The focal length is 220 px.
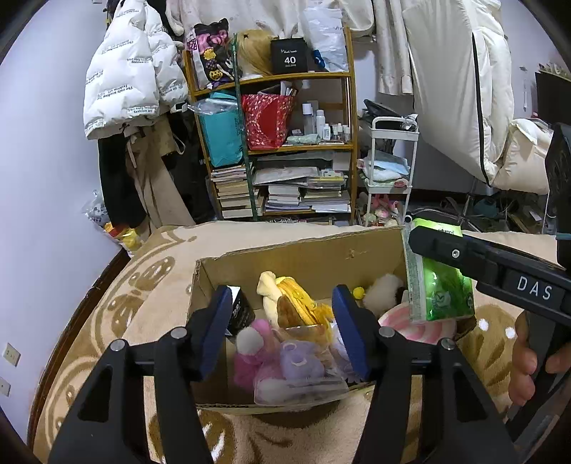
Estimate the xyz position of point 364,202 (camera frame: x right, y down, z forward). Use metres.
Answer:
(0.402, -0.149, 1.022)

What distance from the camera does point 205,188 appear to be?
1.097m

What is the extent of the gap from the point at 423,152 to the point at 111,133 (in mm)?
1555

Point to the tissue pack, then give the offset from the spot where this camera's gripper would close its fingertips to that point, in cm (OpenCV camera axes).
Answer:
[443,289], offset (10.5, 0.2, -1.9)

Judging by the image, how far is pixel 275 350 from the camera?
0.468 feet

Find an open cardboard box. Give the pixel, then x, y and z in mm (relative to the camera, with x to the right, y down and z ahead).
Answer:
[303,260], at (23, 29, 235)

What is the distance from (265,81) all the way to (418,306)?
941 mm

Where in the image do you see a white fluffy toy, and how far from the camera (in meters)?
(384, 292), 0.236 meters

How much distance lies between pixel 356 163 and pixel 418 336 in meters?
0.887

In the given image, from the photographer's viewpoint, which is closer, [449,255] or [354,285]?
[449,255]

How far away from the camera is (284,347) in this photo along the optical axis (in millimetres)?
141

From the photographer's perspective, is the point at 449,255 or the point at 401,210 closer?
the point at 449,255

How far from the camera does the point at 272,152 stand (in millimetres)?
966

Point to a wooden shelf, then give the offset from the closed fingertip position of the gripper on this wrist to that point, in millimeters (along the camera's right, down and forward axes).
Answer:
[300, 148], offset (80, -400, 770)

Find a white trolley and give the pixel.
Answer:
(388, 171)

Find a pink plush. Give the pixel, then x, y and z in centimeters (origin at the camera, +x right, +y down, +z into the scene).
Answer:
(249, 342), at (-2.2, 7.5, 13.6)

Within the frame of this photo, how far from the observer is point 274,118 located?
32.71 inches

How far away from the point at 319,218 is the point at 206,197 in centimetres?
60.7

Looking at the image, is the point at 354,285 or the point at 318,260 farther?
the point at 354,285

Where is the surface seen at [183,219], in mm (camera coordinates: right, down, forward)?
(-492, -68, 1018)

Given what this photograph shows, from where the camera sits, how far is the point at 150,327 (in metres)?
0.264

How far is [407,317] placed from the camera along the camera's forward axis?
153 millimetres

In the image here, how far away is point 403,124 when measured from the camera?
0.659 m
